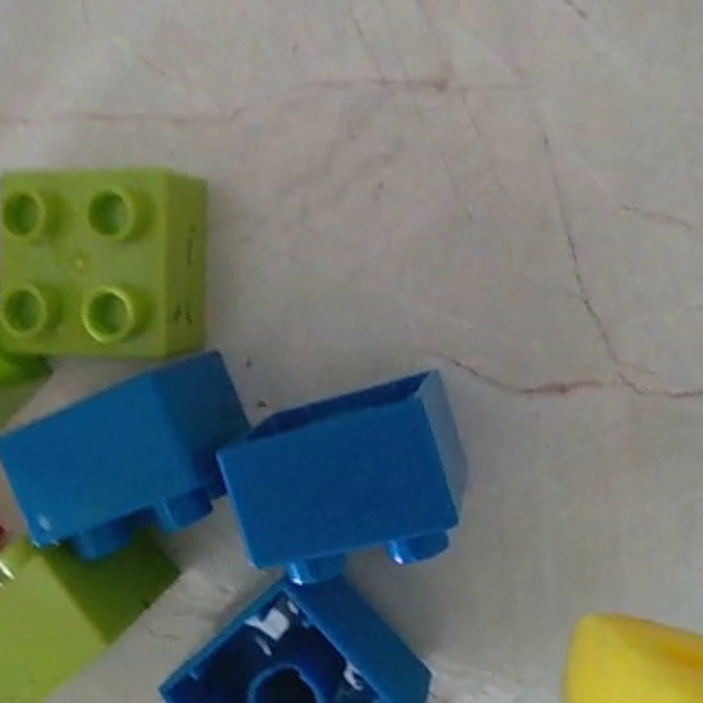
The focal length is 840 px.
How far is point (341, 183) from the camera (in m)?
0.147
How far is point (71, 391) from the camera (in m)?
0.166
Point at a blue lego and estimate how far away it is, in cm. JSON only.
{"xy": [305, 695], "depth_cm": 14.4}
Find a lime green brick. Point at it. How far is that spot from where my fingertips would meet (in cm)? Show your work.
Where the fingertips would meet: at (254, 663), depth ≈ 9.3 cm
Lime green brick: at (28, 622), depth ≈ 13.8 cm
Ahead = object depth − fingertip depth = 13.8 − 9.3 = 4.5 cm
Right of the fingertips ≈ -3.6 cm
Down from the fingertips ≈ 1.0 cm
Straight-line distance = √(ahead² + right² + down²) = √(4.5² + (-3.6)² + 1.0²) = 5.8 cm
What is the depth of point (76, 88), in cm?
16.0
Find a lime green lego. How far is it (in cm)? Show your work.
Location: (101, 268)
Edge pixels: (1, 263), (204, 263)
Size in the image = 204 − 1 = 203 px
True size ≈ 3.5 cm
Distance = focal length × true size / size in the image = 840 × 3.5 / 203 = 14.5 cm
